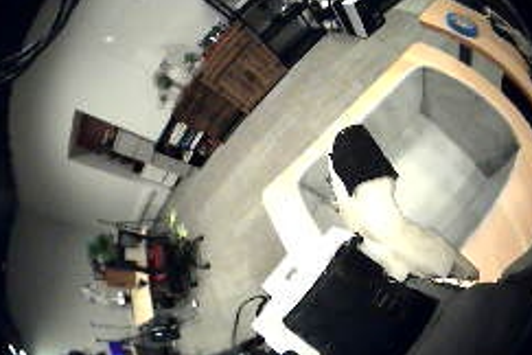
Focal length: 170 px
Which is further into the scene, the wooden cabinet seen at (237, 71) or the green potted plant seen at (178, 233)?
green potted plant
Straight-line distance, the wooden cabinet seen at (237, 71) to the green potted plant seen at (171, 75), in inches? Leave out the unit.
31.8
